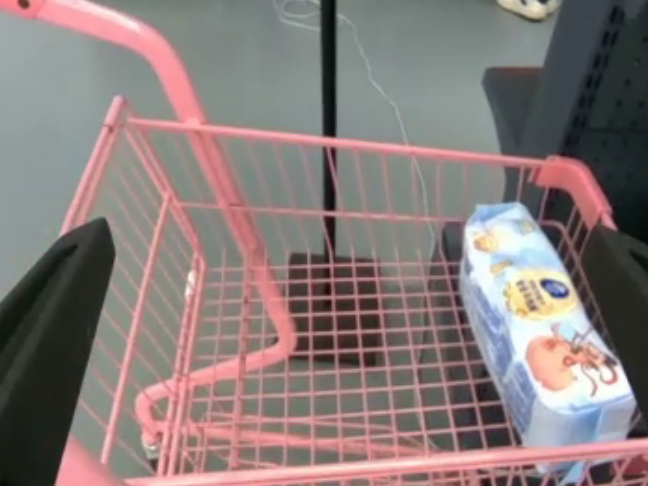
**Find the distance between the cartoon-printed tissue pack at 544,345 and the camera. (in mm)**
approx. 463 millimetres

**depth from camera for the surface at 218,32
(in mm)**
approx. 2111 millimetres

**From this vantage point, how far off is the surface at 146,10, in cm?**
approx. 220.5 centimetres

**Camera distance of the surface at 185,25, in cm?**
approx. 214.2 centimetres

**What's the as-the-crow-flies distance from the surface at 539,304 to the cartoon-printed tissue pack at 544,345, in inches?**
approx. 1.5 inches

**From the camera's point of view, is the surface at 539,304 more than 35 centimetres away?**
yes

